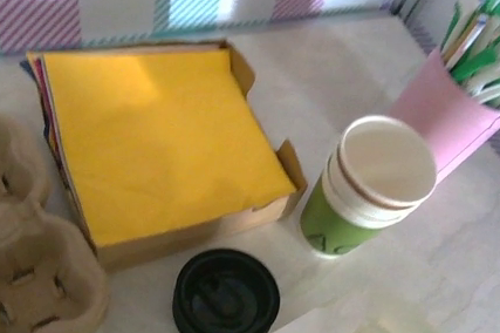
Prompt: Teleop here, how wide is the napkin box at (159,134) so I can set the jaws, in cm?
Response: 20.8 centimeters

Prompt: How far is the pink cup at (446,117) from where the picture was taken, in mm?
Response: 452 millimeters

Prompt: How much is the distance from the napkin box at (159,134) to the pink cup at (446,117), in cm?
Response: 28.4 centimeters

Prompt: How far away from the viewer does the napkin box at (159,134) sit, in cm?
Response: 45.4 centimeters

